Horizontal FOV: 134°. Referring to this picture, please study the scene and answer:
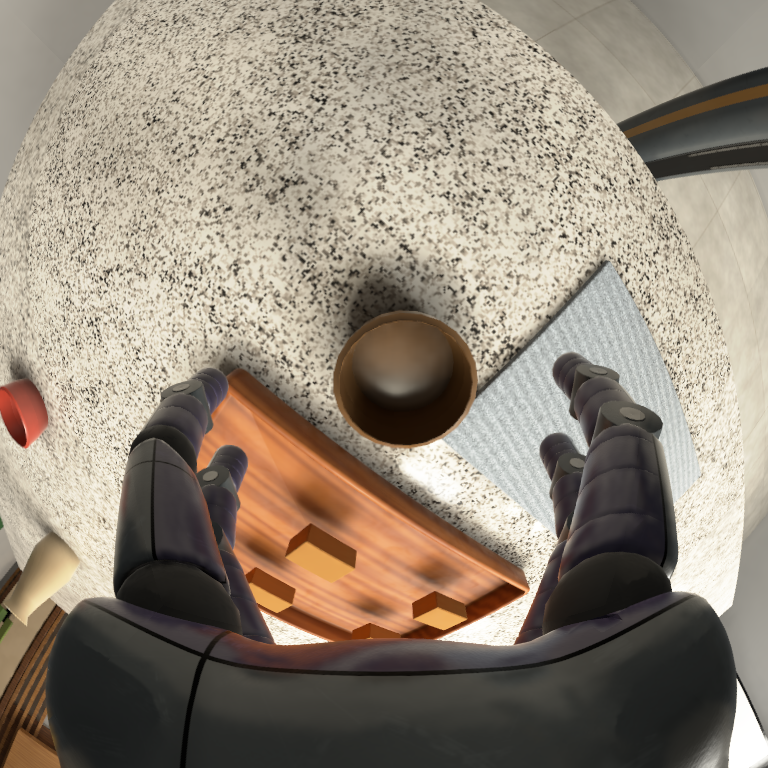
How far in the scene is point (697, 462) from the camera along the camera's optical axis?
31.5 cm

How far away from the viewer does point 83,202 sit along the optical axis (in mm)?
209

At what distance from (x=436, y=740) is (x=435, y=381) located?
268 millimetres

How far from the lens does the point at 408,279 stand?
25.1 centimetres

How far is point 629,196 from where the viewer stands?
21.1 cm

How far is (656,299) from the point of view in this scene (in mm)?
246

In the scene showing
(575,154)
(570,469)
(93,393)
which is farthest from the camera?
(93,393)

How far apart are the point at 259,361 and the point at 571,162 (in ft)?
1.088

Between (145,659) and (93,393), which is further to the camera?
(93,393)

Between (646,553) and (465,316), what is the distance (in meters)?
0.242

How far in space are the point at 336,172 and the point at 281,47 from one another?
0.150m

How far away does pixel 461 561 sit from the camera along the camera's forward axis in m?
0.361

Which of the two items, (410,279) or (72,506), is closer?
(410,279)

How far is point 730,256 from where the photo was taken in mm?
971

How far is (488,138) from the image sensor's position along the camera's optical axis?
0.204 metres

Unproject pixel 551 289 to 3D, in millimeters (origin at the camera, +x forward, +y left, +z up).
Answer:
(250, -145, 82)

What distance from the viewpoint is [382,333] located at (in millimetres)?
263

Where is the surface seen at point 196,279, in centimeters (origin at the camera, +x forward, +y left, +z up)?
(24.9, 16.7, 9.3)

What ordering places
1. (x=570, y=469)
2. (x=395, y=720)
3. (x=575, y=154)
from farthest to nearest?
(x=575, y=154), (x=570, y=469), (x=395, y=720)

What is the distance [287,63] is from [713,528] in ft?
3.335

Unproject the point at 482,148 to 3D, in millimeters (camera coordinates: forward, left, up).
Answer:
(208, -79, 190)

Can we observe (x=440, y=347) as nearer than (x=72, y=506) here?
Yes

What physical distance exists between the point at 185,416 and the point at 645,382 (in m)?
0.387
